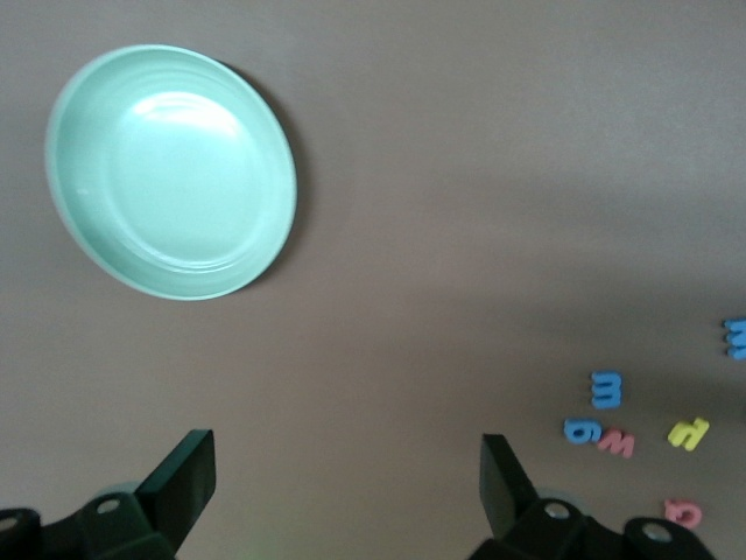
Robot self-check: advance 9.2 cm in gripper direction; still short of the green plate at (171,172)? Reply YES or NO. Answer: YES
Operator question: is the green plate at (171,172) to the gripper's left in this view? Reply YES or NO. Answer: YES
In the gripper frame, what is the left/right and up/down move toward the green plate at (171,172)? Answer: left: 16.1 cm / up: 13.7 cm
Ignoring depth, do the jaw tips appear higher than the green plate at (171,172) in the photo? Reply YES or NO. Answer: NO
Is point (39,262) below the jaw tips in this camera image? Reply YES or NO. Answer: NO
